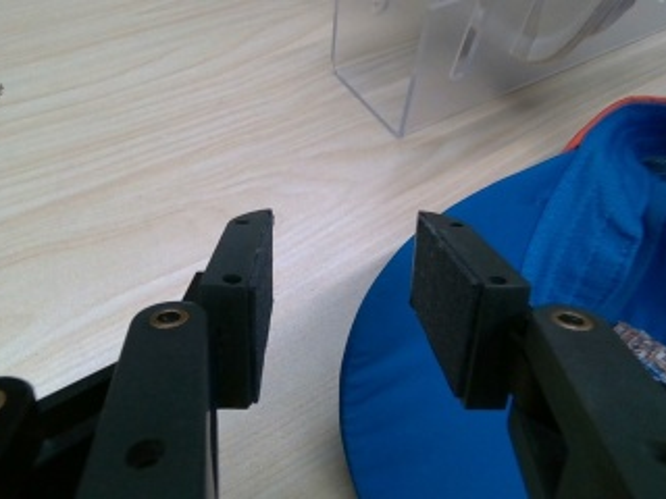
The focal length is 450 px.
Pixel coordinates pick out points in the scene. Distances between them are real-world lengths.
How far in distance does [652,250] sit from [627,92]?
0.143m

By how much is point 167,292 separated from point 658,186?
192mm

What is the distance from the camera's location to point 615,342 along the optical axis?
6.9 cm

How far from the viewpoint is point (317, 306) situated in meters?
0.175

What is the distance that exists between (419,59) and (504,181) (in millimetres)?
74

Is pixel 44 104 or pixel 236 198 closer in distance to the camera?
pixel 236 198

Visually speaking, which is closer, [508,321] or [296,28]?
[508,321]

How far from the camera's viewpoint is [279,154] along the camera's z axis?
219mm

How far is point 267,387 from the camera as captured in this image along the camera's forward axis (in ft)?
0.511

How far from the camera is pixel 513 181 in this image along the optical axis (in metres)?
0.155

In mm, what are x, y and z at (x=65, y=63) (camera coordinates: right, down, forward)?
(-152, -106, 249)

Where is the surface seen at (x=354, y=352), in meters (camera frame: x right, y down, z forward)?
(0.006, 0.031, 0.136)

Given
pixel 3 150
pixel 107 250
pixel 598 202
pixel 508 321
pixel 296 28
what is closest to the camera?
pixel 508 321

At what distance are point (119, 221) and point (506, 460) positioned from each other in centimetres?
17.1

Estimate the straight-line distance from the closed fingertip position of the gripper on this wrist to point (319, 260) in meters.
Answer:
0.080

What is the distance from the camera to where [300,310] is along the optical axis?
17.3cm

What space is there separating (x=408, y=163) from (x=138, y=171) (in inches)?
5.06

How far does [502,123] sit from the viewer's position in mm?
243

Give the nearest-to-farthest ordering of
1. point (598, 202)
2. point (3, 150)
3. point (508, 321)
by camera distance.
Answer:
1. point (508, 321)
2. point (598, 202)
3. point (3, 150)

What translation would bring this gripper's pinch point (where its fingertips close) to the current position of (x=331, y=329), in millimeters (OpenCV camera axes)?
(-1, 35, 62)

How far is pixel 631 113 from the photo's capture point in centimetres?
17.7

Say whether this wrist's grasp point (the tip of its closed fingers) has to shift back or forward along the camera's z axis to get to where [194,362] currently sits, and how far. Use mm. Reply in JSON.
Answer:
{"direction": "back", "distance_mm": 45}

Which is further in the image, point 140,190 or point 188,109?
point 188,109

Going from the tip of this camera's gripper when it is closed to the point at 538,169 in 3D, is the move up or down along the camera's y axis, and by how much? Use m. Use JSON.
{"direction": "up", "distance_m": 0.023}

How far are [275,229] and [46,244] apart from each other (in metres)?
0.095

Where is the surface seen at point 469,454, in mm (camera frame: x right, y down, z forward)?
(41, 62, 138)

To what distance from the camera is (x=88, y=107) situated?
0.229 metres
